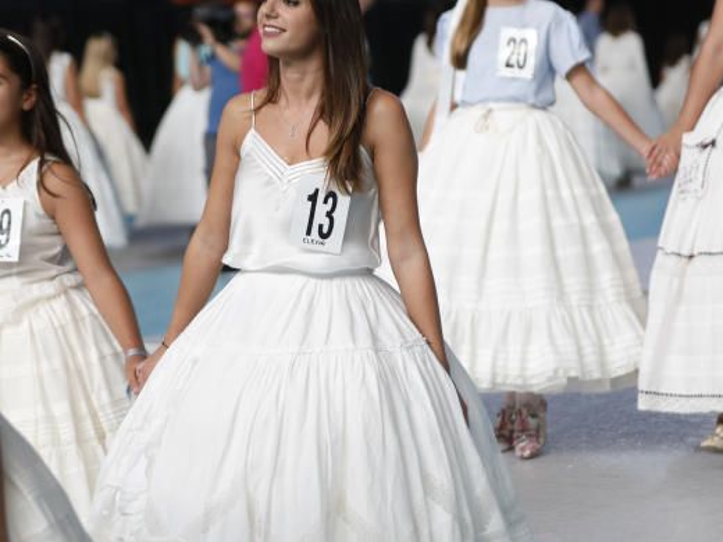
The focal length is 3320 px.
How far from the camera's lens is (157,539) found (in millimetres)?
5270

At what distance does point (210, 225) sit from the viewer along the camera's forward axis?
5.65m

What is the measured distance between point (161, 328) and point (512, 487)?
27.3 ft

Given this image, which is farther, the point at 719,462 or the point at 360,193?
the point at 719,462

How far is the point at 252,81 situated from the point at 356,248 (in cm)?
948

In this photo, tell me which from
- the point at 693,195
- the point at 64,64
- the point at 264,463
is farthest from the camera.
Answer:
the point at 64,64

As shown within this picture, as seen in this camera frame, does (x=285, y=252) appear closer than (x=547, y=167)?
Yes

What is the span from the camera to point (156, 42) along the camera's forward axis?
25255mm

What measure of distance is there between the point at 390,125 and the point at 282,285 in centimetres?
31

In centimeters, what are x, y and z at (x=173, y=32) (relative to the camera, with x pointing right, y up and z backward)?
(-145, 183, -2554)

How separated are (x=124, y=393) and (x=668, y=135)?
2.09m

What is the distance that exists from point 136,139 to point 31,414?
14407mm

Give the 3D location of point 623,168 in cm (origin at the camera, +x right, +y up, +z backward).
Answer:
(197, 77, -2505)

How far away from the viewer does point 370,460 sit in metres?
5.10

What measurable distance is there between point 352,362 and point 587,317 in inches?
152

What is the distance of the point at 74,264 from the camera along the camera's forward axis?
7.07 m

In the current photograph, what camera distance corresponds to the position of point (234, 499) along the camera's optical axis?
5169mm

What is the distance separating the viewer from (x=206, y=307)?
5593mm

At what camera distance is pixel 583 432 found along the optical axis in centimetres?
945

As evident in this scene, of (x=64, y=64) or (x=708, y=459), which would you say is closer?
(x=708, y=459)

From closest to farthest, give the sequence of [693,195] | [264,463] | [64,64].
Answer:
[264,463] < [693,195] < [64,64]

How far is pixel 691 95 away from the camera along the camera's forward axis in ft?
28.4

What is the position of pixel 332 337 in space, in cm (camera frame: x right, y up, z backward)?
(-5, -10, -526)
